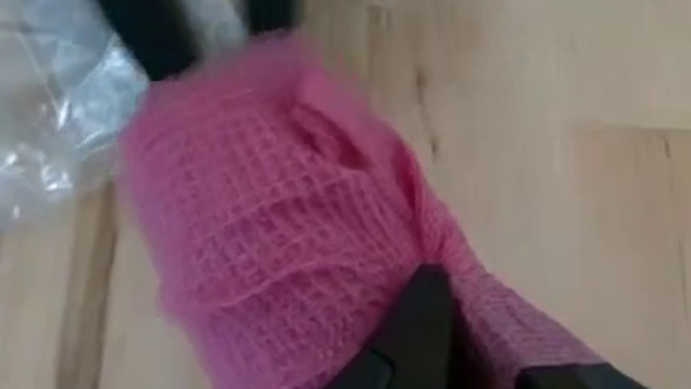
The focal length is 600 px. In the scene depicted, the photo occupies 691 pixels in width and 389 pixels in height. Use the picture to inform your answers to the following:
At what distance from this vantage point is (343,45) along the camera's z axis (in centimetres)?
14.3

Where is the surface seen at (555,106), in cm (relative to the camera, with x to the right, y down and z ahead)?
(5.0, -2.1, 13.9)

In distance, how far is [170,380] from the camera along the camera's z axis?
4.71 inches

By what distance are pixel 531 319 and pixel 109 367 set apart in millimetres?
84

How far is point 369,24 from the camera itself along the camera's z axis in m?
0.14

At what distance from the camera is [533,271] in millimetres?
129

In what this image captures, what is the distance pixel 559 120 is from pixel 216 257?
0.279 feet

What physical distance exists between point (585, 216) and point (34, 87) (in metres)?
0.13

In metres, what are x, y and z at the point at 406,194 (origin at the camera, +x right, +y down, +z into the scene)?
(0.012, 0.000, 0.114)

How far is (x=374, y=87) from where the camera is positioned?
0.460ft

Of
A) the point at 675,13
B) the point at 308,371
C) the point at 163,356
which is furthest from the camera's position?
the point at 675,13

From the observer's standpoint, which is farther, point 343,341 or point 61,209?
point 61,209

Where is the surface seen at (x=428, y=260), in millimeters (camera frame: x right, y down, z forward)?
(15, 12, 108)

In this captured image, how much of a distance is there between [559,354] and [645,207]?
7.8 centimetres

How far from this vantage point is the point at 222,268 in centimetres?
10.4

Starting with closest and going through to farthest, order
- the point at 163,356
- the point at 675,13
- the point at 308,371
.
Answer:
the point at 308,371 → the point at 163,356 → the point at 675,13

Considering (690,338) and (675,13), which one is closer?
(690,338)

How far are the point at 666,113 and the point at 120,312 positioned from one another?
0.13 m

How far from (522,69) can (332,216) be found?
67mm

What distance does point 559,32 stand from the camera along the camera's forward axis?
14.4cm

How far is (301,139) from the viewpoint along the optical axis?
0.365 ft

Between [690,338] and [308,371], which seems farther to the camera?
[690,338]

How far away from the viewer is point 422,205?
112 mm
